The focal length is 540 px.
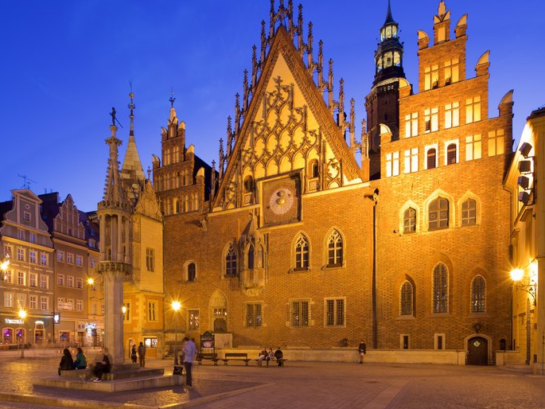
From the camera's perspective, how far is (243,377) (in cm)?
2075

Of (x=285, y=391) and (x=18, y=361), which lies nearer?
(x=285, y=391)

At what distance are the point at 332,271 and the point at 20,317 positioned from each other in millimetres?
32195

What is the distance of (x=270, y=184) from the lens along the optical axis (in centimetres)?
3868

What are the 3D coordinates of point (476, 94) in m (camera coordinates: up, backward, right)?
(6.38, -32.35, 11.76)

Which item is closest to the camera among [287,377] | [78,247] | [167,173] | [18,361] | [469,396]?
[469,396]

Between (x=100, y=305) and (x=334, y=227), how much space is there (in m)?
40.0

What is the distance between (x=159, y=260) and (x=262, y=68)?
54.9 feet

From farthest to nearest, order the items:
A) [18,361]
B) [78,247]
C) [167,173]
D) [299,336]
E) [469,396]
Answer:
[78,247]
[167,173]
[299,336]
[18,361]
[469,396]

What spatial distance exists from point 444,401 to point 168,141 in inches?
1325

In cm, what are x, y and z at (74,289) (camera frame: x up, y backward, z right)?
(-949, -5899, -2215)

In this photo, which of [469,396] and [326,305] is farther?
[326,305]

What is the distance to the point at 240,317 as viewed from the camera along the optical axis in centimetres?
3804

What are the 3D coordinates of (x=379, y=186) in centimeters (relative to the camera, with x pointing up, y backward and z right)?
(113, -3448, 661)

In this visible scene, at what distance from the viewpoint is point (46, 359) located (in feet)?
110

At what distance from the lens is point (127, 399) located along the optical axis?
1305cm

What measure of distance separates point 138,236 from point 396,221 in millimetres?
18529

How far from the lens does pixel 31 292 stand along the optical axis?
51862 millimetres

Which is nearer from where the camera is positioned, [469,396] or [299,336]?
[469,396]

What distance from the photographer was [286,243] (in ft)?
122

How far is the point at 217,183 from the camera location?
41175mm

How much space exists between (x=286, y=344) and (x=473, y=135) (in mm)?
17492

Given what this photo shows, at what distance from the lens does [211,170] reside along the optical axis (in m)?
47.1
